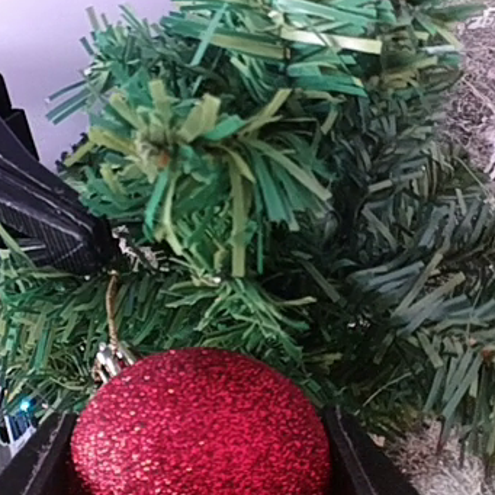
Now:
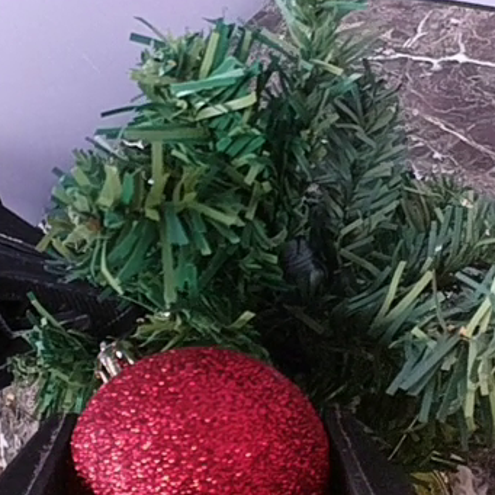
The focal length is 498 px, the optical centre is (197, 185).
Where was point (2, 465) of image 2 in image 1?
hidden
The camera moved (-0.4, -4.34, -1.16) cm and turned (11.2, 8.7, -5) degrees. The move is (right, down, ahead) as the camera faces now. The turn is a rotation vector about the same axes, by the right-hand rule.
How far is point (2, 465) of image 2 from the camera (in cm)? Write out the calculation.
Same point in image 1: hidden, so can't triangulate
Estimated depth ≈ 40.1 cm
